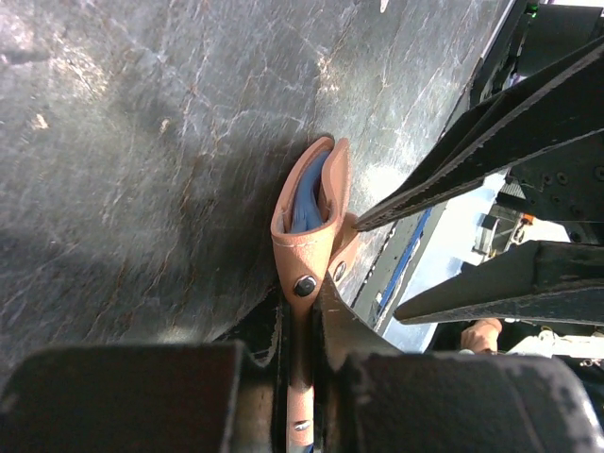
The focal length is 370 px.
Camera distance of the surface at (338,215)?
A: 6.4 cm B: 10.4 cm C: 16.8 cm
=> B: 10.4 cm
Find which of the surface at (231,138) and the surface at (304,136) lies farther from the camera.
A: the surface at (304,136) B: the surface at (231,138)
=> A: the surface at (304,136)
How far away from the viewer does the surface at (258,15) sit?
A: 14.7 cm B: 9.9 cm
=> B: 9.9 cm
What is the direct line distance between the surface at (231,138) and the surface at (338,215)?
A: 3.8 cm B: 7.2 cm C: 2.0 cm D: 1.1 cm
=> A: 3.8 cm
